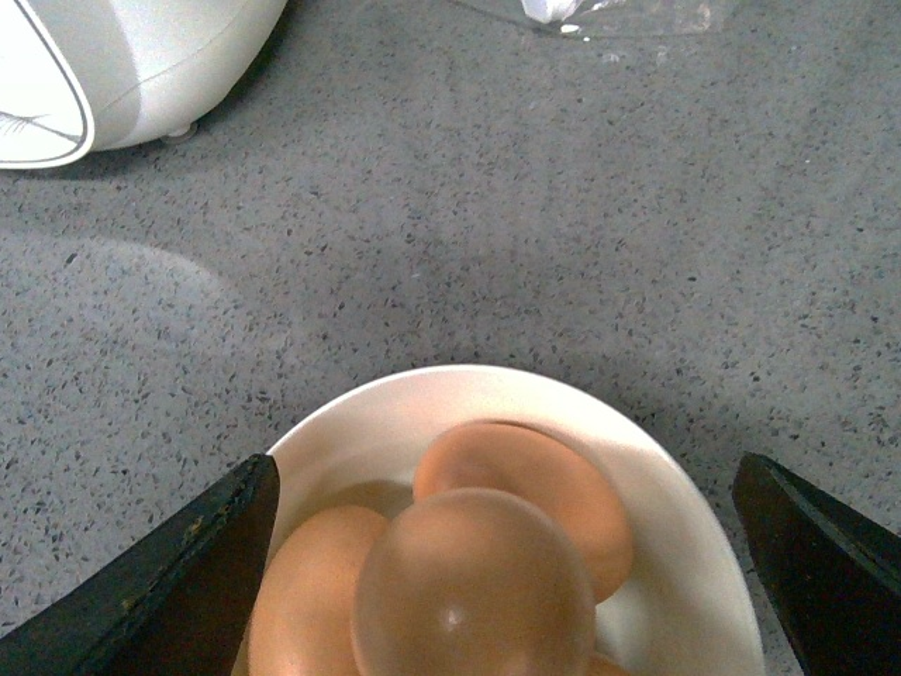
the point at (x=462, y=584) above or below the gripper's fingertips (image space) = Below
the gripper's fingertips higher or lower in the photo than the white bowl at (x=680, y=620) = Higher
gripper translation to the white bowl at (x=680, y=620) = Right 4 centimeters, then down 4 centimeters, then back 0 centimeters
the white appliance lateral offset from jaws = Left 14 centimeters
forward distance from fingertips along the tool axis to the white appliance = 15 centimeters
